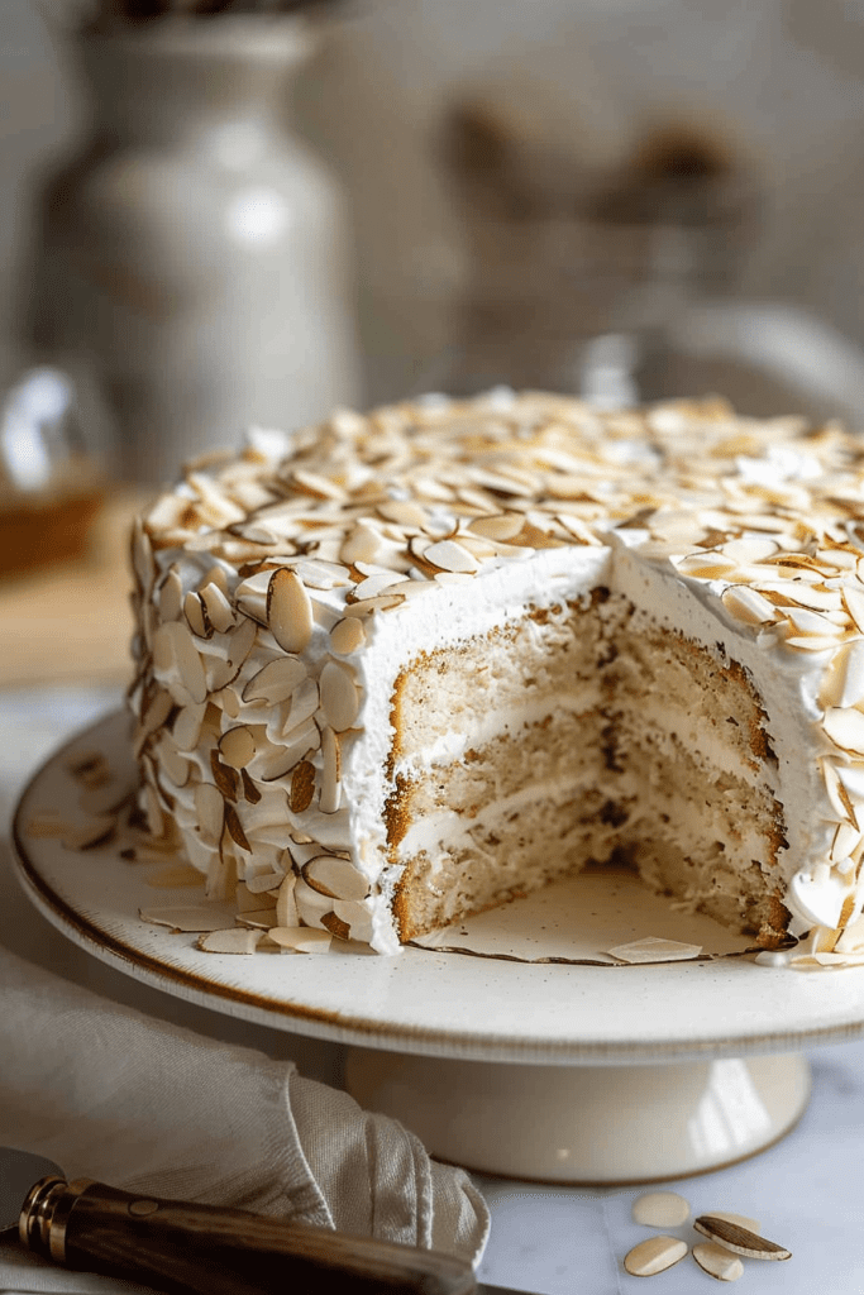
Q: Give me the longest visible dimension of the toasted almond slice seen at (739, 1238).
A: In the real world, the longest dimension of the toasted almond slice seen at (739, 1238) is about 2.4 cm.
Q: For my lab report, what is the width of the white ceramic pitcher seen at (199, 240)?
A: To fit around the white ceramic pitcher seen at (199, 240), the fingers should spread 13.2 cm.
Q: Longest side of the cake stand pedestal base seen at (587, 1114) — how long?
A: Based on the photo, the length of the cake stand pedestal base seen at (587, 1114) is estimated at 10.9 cm.
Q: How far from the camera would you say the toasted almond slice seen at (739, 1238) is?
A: Relative to the camera, the toasted almond slice seen at (739, 1238) sits at a depth of 52.4 cm.
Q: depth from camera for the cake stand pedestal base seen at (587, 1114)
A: The distance between the lens and the cake stand pedestal base seen at (587, 1114) is 55.2 cm.
